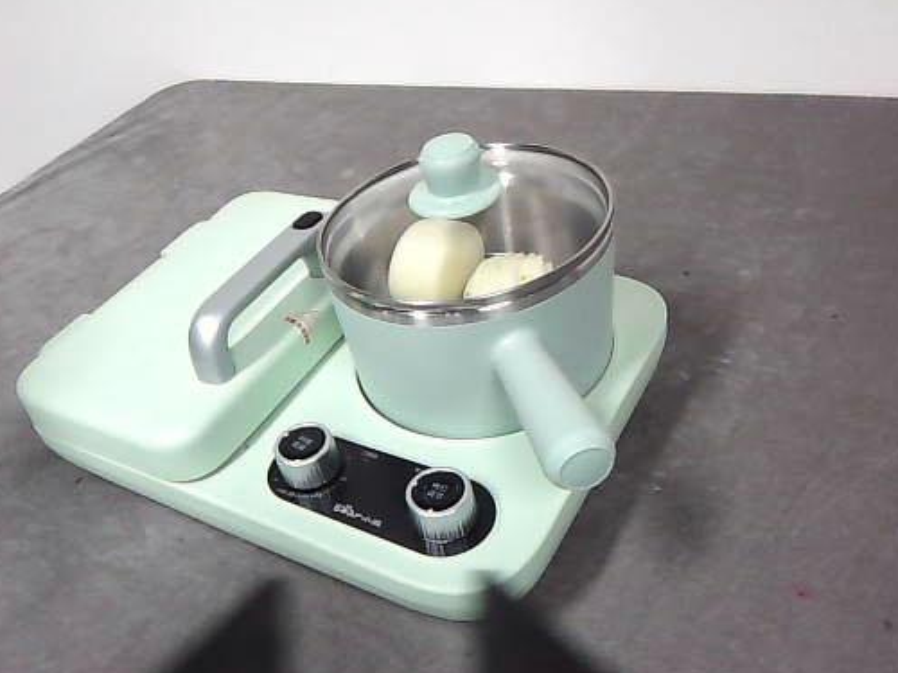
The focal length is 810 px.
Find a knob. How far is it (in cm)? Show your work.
Position in the image: (308, 454)
Endpoints: (295, 428), (320, 486)
Size in pixels = √((320 − 295)² + (486 − 428)²) = 63 px
Real size ≈ 3.5 cm
Distance from the camera = focal length × real size / size in pixels = 810 × 3.5 / 63 = 45.0 cm
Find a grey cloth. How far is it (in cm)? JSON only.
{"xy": [746, 575], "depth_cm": 40.4}
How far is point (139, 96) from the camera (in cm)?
123.2
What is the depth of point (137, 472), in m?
0.481
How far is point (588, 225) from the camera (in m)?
0.431
